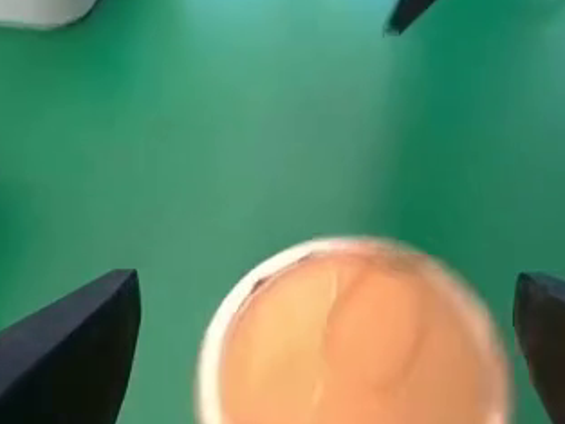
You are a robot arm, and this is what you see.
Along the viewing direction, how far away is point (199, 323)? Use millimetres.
The depth is 236 millimetres.
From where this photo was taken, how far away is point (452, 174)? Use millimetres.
It's 272 millimetres away.
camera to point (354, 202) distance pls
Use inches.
That's 10.4 inches.
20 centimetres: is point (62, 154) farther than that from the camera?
Yes.
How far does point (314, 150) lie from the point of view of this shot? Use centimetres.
Estimated at 28.3 centimetres.
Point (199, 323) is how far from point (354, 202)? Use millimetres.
About 87 millimetres.
